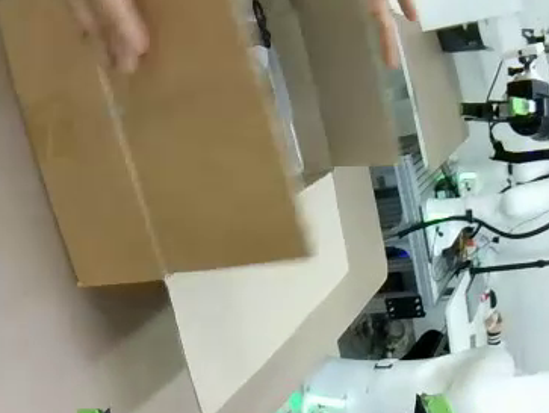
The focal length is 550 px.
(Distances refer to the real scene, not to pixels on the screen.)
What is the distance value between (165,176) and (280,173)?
0.086 metres

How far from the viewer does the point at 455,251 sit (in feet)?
7.163

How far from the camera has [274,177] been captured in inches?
12.64

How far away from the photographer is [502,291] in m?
3.277

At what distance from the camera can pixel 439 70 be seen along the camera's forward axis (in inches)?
94.79

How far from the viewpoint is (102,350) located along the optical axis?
1.474 feet

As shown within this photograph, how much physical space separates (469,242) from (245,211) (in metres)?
2.146

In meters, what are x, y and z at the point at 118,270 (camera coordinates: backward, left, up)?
(-0.408, 0.119, -0.048)

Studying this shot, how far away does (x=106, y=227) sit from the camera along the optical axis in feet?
1.316

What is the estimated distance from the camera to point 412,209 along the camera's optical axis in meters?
1.924

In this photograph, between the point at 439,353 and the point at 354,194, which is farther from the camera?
the point at 439,353

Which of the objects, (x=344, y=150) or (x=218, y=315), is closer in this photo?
(x=218, y=315)

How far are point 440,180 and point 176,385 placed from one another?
6.298 ft

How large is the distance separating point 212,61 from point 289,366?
1.699ft

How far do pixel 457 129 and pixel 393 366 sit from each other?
182.9cm

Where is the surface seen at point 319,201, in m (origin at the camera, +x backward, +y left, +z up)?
(-0.632, -0.052, 0.006)

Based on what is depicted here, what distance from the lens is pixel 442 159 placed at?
2158 mm

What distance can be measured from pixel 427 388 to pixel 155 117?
30.29 inches

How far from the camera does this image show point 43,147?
410 millimetres

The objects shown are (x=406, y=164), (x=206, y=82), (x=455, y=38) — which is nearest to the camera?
(x=206, y=82)

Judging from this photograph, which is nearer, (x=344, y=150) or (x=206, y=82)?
(x=206, y=82)

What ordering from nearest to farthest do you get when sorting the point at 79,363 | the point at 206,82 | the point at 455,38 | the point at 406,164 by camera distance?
the point at 206,82 < the point at 79,363 < the point at 406,164 < the point at 455,38

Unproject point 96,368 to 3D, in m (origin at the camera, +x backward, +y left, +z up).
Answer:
(-0.440, 0.153, -0.139)
